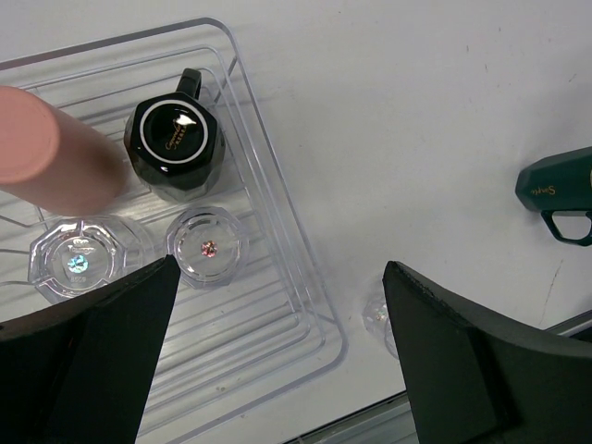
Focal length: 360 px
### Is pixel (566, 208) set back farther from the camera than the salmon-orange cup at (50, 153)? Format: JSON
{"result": true}

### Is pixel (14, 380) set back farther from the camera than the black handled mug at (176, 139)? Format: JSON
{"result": false}

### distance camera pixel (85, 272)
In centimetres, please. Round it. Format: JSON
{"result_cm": 26}

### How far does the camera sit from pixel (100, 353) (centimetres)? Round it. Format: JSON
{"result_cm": 9}

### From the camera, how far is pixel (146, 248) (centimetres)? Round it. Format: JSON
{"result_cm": 36}

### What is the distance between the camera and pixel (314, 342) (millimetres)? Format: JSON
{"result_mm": 420}

